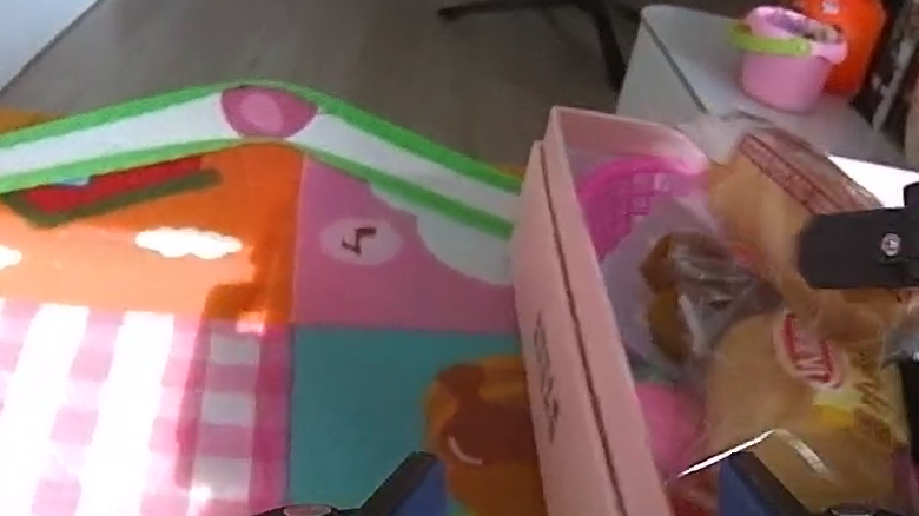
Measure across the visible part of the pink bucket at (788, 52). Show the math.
Physical span ≈ 11.2 cm
Opposite edges: (731, 36), (825, 77)
Span in the image = sqrt((825 - 731)^2 + (77 - 36)^2) = 103 px
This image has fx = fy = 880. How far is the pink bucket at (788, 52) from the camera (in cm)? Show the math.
Depth = focal length * physical span / span in the image = 880 * 11.2 / 103 = 95.7 cm
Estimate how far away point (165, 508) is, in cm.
20.9
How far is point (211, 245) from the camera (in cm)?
30.8
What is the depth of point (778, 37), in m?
0.90
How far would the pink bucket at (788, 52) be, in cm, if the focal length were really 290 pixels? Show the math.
Depth = focal length * physical span / span in the image = 290 * 11.2 / 103 = 31.5 cm
